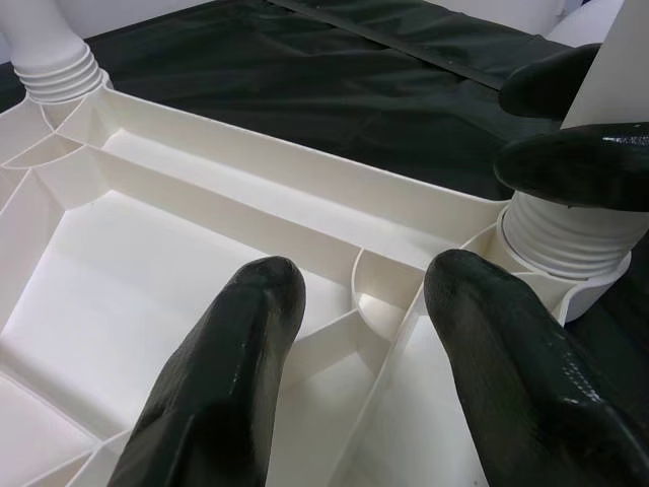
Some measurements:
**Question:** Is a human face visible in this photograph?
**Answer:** No, none is visible.

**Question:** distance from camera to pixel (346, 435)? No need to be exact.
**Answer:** Somewhere near 0.16 m.

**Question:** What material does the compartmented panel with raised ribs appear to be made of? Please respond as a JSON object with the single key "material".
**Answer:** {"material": "plastic"}

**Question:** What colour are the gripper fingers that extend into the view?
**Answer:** The gripper fingers are black.

